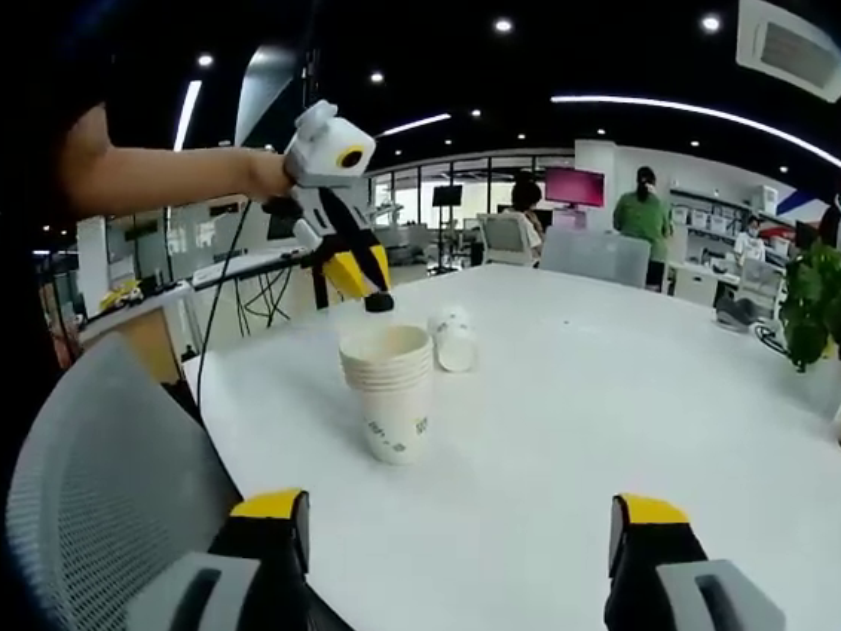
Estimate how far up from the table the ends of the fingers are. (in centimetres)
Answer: About 10.1cm
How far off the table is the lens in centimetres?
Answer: About 20.3cm
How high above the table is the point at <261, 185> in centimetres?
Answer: About 25.9cm
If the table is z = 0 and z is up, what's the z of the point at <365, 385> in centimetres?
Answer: About 9.0cm
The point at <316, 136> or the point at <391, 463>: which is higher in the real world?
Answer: The point at <316, 136>
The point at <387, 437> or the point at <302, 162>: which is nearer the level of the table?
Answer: The point at <387, 437>
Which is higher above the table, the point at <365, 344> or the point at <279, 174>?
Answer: The point at <279, 174>
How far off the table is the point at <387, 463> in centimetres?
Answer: About 0.0cm
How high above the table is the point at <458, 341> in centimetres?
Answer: About 4.9cm
